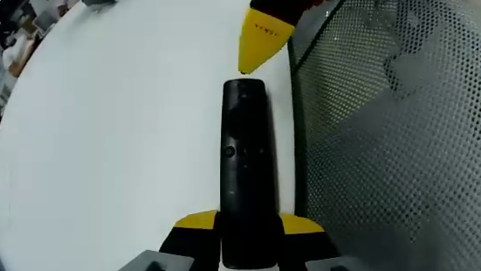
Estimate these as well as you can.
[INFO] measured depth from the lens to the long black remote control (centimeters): 11
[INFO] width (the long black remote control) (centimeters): 4
